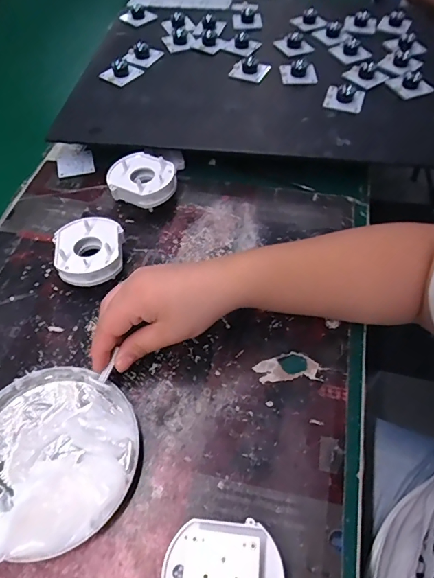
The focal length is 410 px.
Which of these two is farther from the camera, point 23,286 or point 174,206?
point 174,206

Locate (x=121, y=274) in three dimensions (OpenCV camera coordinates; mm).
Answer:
(-93, -14, 397)

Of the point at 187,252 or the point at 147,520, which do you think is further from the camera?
the point at 187,252

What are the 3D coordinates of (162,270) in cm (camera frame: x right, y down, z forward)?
(-4.1, -1.4, 30.6)

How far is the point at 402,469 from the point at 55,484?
0.39 meters

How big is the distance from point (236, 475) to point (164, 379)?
94 millimetres

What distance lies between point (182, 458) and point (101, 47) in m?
0.59

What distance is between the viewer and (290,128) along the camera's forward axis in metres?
0.47

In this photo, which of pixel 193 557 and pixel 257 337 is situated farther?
pixel 257 337

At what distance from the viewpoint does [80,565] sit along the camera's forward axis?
0.27m

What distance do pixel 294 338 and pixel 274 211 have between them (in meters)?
0.16

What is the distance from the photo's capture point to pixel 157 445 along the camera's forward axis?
0.31 meters

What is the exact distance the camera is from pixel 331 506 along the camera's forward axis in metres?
0.28

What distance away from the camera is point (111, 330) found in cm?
29.8

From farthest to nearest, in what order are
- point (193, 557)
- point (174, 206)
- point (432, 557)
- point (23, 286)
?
point (174, 206) → point (23, 286) → point (432, 557) → point (193, 557)

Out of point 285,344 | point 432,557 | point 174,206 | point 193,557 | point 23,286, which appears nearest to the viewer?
point 193,557

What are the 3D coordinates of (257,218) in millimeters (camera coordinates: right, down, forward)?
(43, -76, 438)

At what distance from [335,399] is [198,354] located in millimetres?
118

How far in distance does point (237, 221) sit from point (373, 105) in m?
0.24

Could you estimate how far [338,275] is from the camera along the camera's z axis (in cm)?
31.2

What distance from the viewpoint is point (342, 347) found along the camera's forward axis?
1.151ft

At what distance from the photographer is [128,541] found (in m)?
0.27

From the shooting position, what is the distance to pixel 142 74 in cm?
54.6
